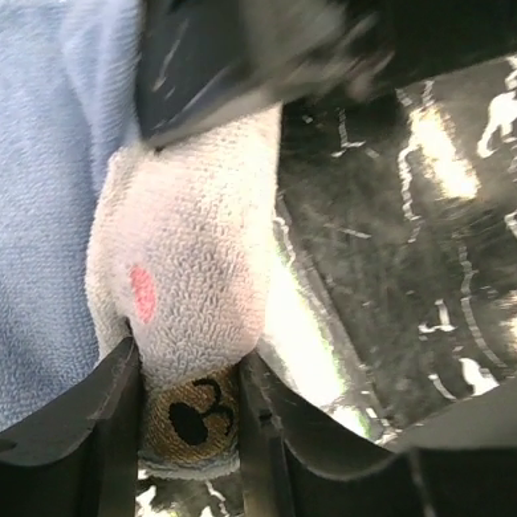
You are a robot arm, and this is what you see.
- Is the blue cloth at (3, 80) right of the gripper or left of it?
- Left
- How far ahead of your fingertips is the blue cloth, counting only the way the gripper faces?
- 5.8cm
